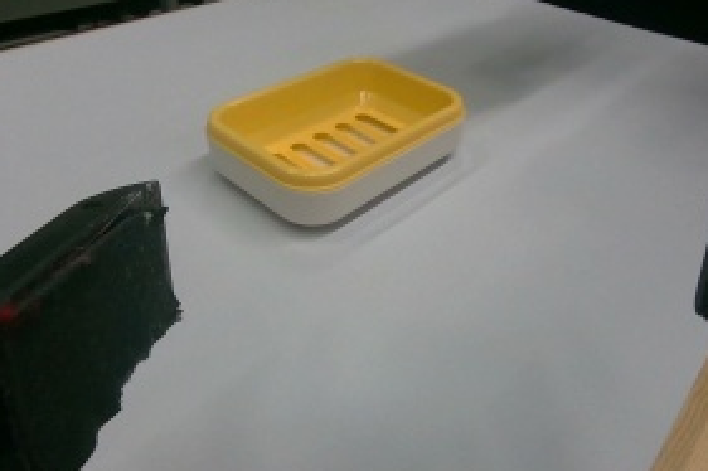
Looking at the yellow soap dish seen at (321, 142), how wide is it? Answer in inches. about 5.3 inches
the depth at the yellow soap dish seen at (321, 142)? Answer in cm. about 32.3 centimeters
